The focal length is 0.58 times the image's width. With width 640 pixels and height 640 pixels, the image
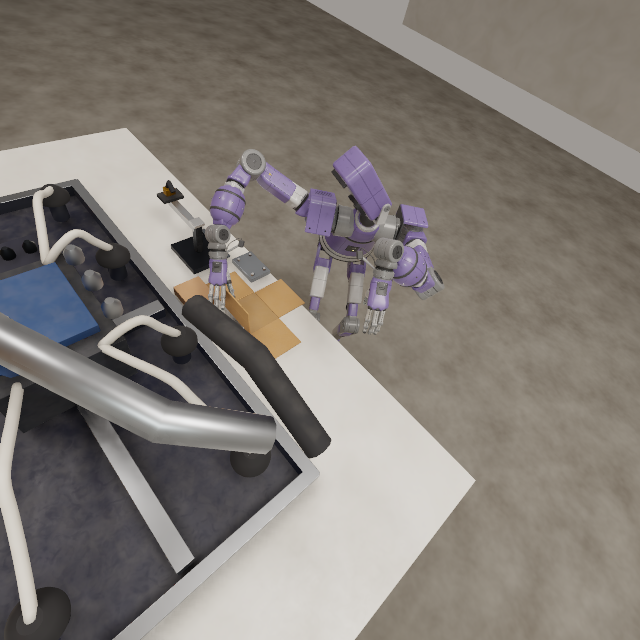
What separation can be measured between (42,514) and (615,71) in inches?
306.96

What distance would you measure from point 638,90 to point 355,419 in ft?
22.775

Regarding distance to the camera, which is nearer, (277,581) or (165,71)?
(277,581)

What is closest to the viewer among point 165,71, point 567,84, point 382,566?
point 382,566

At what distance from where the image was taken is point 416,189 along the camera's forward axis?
12.478ft

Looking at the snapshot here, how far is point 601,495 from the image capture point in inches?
86.44

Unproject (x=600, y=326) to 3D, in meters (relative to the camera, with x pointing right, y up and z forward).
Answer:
(2.272, -0.053, 3.095)

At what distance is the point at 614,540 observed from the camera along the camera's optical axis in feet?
6.731

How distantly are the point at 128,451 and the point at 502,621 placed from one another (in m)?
1.810

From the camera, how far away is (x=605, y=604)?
1.852 meters

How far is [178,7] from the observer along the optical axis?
551.4cm

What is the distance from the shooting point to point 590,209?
4277 millimetres

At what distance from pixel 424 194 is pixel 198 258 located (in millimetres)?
2845

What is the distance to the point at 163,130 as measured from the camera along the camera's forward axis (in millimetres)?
3549

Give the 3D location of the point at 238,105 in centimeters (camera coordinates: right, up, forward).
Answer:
(-87.8, 231.2, 411.8)

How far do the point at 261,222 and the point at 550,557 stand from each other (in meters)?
2.794

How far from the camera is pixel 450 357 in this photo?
2.590 metres

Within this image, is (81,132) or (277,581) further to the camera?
(81,132)

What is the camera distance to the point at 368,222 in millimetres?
1461

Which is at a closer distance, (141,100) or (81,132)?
(81,132)

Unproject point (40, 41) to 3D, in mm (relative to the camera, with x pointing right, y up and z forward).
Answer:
(-3003, 2993, 4105)

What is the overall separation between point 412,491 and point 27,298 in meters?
1.260

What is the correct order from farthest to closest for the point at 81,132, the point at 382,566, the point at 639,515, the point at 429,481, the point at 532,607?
the point at 81,132 > the point at 639,515 > the point at 532,607 > the point at 429,481 > the point at 382,566
